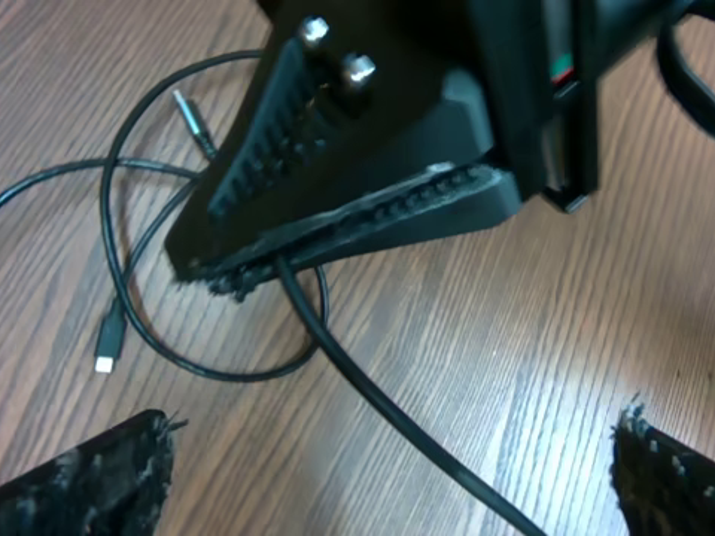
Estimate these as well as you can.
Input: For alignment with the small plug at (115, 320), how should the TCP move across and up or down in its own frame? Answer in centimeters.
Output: Left: 16.0 cm and down: 7.4 cm
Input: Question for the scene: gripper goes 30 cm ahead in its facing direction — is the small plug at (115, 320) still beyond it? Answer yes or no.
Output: No
